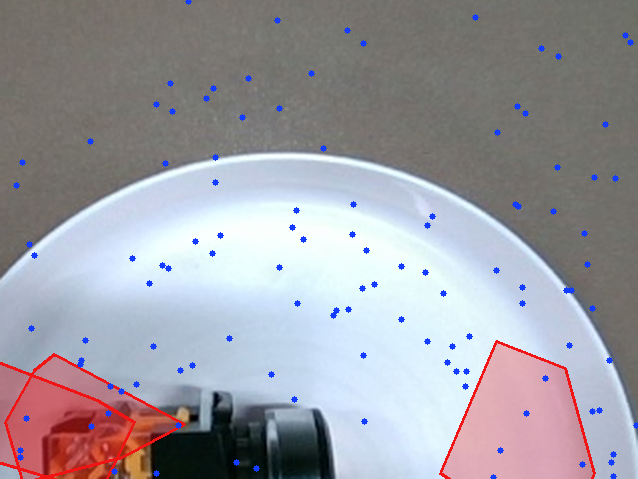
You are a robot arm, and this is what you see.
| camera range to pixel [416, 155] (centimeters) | 21.5 |
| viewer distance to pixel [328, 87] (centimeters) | 21.0 |
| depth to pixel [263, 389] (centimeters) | 20.2 |
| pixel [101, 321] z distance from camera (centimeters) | 19.2 |
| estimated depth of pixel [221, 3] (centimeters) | 20.4 |
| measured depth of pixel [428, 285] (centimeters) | 20.7 |
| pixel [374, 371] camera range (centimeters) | 20.7 |
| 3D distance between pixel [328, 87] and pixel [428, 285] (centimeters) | 5.9 |
